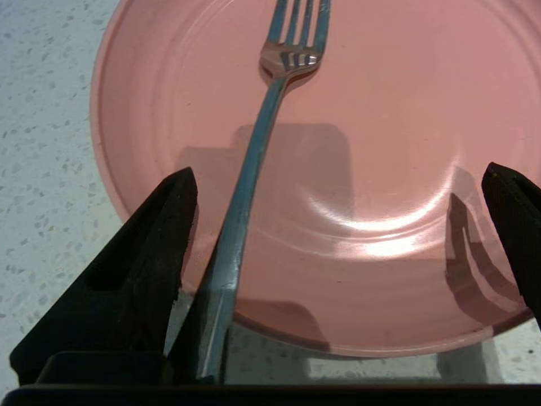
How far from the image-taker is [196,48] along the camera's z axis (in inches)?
6.53

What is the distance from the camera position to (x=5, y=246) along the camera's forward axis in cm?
15.3

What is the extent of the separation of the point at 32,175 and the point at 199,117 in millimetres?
74

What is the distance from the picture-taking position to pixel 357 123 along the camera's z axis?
150 mm

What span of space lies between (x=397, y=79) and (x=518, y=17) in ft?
0.193

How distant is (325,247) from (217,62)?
94 millimetres

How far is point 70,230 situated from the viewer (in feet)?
0.499

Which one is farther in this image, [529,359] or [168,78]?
[168,78]

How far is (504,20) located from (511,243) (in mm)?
103

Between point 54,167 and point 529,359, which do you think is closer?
point 529,359

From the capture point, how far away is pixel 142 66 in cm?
15.7

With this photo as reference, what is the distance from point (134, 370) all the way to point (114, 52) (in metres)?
0.126

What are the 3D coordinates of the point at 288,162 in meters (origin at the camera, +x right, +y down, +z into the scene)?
(0.007, -0.016, 0.148)

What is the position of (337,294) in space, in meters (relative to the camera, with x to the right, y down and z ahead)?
(0.023, 0.032, 0.124)

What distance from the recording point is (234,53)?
0.165 m

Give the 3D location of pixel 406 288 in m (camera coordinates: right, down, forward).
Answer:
(0.047, 0.030, 0.123)

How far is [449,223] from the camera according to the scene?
0.133 m

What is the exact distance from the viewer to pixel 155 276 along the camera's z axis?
0.101m

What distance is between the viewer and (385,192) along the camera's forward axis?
14.0 centimetres

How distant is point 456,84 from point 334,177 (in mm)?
67
